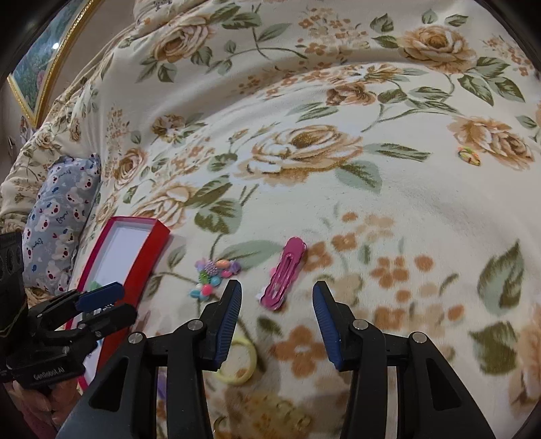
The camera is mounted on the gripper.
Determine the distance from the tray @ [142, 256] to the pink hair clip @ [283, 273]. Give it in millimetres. 178
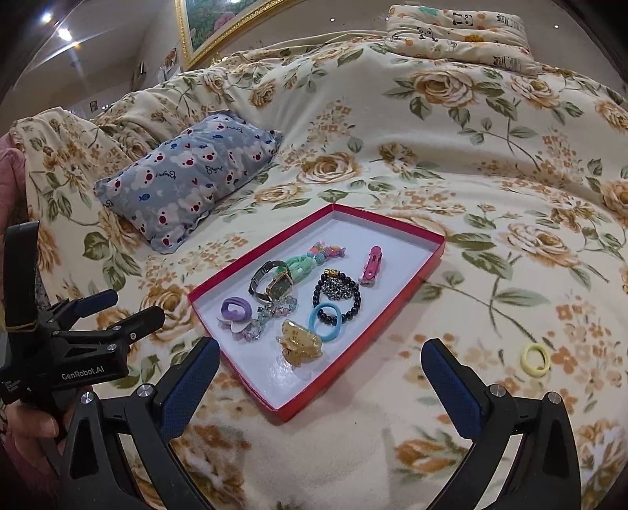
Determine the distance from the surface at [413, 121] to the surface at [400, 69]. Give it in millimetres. 158
